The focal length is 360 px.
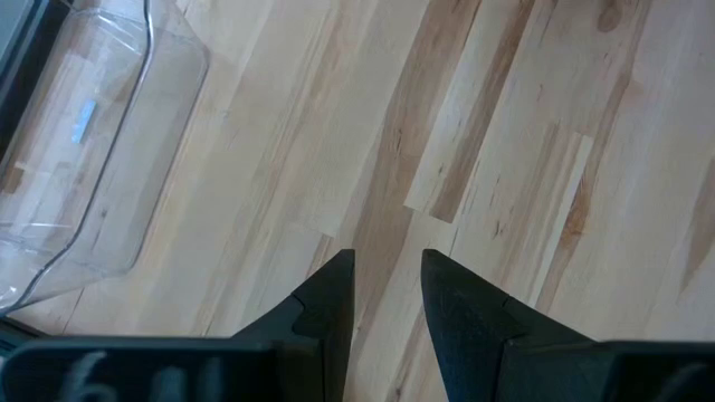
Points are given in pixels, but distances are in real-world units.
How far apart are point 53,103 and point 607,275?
51.9 centimetres

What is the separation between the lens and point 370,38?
32.6 centimetres

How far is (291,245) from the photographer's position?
1.030 ft

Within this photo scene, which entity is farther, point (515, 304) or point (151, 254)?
point (151, 254)

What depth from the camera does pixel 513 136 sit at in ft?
1.027

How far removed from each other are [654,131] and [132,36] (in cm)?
47.8

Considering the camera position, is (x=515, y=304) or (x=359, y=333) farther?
(x=359, y=333)

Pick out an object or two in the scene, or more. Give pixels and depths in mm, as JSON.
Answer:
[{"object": "basket", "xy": [91, 168], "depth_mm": 328}]

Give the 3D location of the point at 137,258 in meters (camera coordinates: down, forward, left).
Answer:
(0.048, 0.319, 0.197)

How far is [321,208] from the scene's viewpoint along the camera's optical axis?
1.035ft

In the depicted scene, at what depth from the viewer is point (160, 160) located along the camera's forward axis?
32.5 cm

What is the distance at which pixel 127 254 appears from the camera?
320mm

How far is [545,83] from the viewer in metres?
0.315

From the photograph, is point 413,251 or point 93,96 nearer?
point 413,251

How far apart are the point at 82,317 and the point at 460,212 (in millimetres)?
345

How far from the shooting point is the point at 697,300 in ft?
0.968

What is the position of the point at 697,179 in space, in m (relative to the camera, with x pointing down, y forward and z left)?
(-0.021, 0.303, -0.286)

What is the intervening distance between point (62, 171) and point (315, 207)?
0.781 ft
